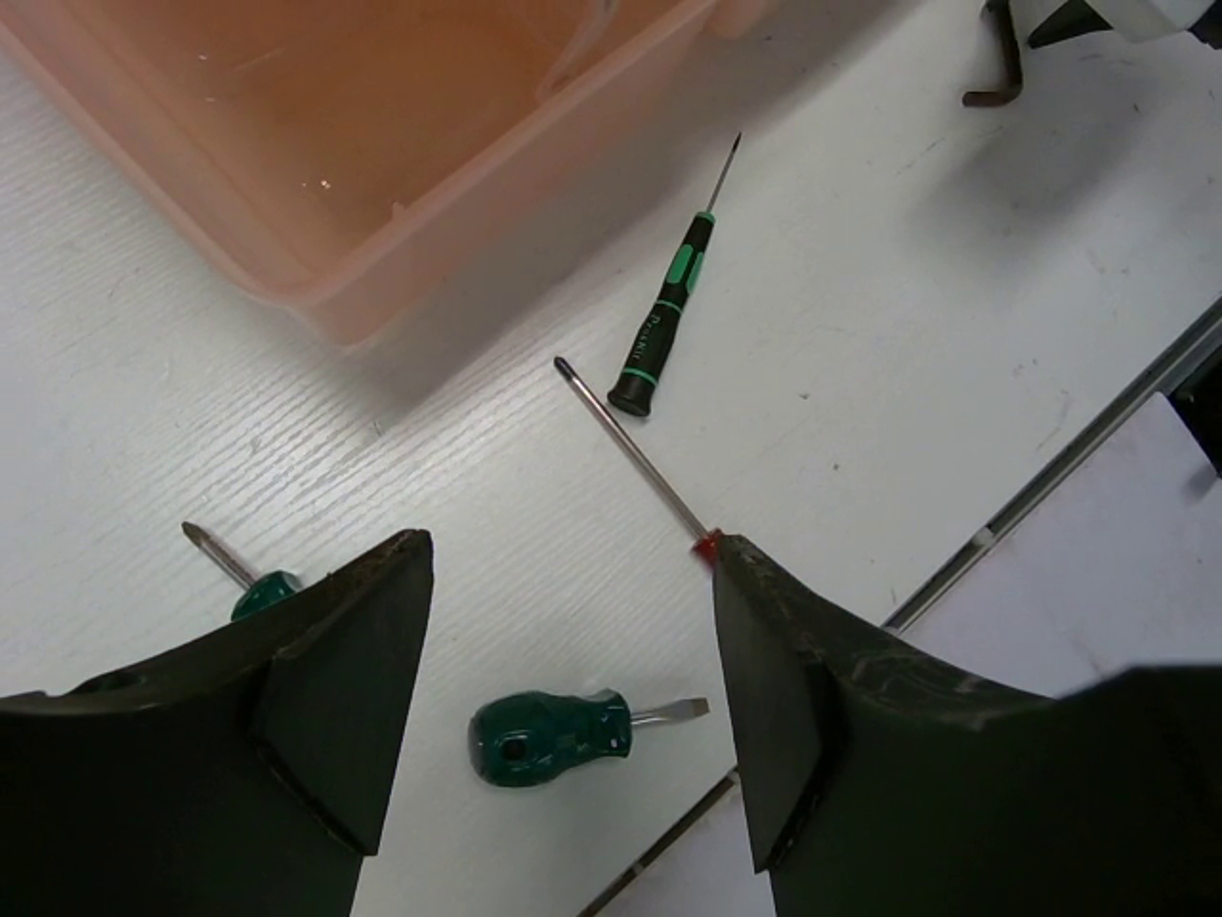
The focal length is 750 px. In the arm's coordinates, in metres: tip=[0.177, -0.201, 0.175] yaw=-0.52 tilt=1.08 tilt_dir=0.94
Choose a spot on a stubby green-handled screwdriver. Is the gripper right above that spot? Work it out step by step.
Stubby green-handled screwdriver: pixel (527, 736)
Going straight down, the gripper lands at: (503, 576)
Offset right in the picture: about 0.007 m
Offset up in the picture: about -0.059 m
Picture right, in the arm's axes = (cos(yaw), sin(yaw)) = (cos(-0.52), sin(-0.52)) = (0.868, -0.497)
Picture up, in the arm's axes = (-sin(yaw), cos(yaw)) = (0.497, 0.868)
Move = offset right * picture right + offset up * picture up = 0.007 * (0.868, -0.497) + (-0.059) * (0.497, 0.868) = (-0.023, -0.055) m
New position = tip + move = (0.177, -0.201) + (-0.023, -0.055) = (0.154, -0.256) m
Length of the move = sqrt((-0.023)^2 + (-0.055)^2) = 0.060 m
Lined up (within 0.02 m)? 0.060 >= 0.02, so no
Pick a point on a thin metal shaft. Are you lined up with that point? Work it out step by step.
Thin metal shaft: pixel (566, 371)
Going straight down, the gripper lands at: (503, 576)
Offset right in the picture: about 0.023 m
Offset up in the picture: about 0.086 m
Picture right, in the arm's axes = (cos(yaw), sin(yaw)) = (cos(-0.52), sin(-0.52)) = (0.868, -0.497)
Picture up, in the arm's axes = (-sin(yaw), cos(yaw)) = (0.497, 0.868)
Move = offset right * picture right + offset up * picture up = 0.023 * (0.868, -0.497) + 0.086 * (0.497, 0.868) = (0.063, 0.063) m
New position = tip + move = (0.177, -0.201) + (0.063, 0.063) = (0.240, -0.138) m
Length of the move = sqrt(0.063^2 + 0.063^2) = 0.089 m
Lined up (within 0.02 m)? 0.089 >= 0.02, so no
